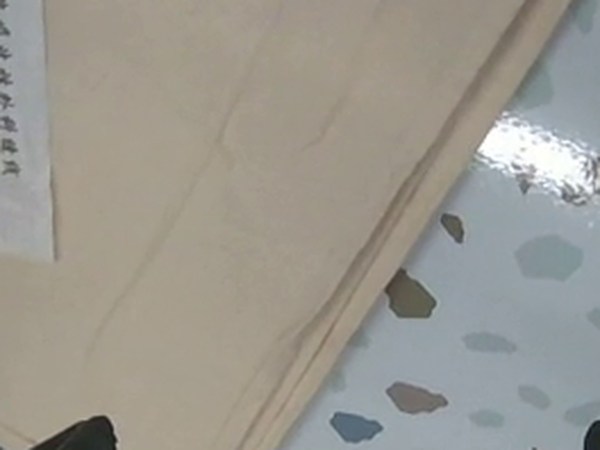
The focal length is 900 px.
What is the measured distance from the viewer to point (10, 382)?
0.353 metres

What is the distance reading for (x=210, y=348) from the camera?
31.6 cm

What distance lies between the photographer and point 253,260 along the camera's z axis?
29.8cm

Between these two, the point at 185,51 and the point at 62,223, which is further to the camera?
the point at 62,223

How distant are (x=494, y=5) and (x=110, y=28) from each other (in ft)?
0.385

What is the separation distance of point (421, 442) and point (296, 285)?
0.235 feet

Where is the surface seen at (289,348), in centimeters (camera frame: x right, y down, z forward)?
(-0.3, 4.3, 30.4)

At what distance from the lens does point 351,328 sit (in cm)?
29.3

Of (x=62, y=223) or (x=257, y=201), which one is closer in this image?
(x=257, y=201)

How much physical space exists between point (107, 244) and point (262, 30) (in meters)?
0.095

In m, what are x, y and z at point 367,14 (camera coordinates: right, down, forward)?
(0.019, -0.058, 0.259)

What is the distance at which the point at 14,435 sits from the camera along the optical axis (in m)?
0.363

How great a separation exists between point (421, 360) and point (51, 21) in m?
0.160

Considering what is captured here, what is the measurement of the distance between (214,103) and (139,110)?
0.026 metres

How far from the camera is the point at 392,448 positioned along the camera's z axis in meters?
0.311

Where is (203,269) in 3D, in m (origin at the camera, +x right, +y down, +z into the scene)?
(-0.032, 0.016, 0.305)

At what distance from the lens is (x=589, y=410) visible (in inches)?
11.05

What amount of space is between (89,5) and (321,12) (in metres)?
0.074

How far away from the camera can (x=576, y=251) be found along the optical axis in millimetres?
265

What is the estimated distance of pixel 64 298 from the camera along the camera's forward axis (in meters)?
0.330

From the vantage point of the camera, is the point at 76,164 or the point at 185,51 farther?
the point at 76,164
